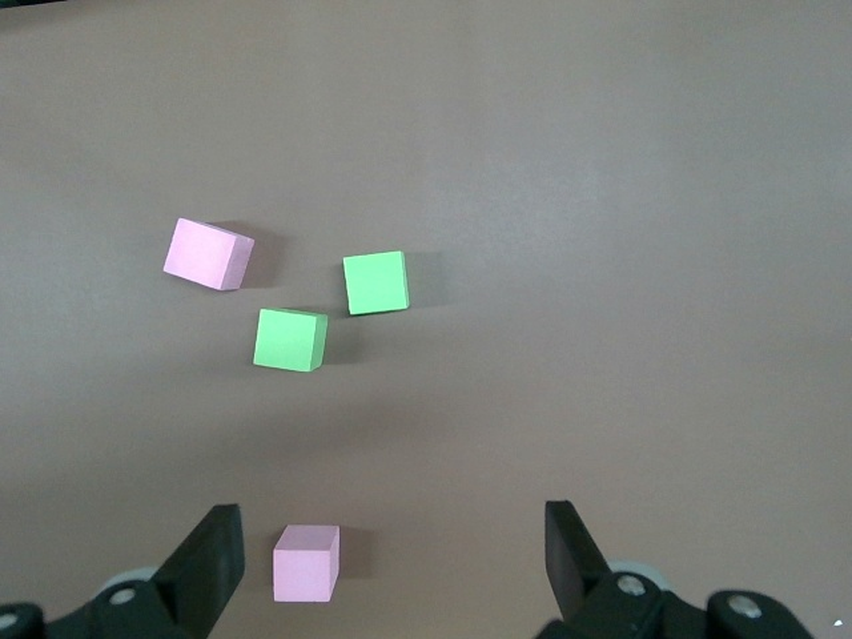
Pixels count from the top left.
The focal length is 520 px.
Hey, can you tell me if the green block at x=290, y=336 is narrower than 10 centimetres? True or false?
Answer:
true
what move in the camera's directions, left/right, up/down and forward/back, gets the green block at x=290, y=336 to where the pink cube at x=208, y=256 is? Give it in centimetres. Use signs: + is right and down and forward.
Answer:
[-8.4, -8.2, -0.6]
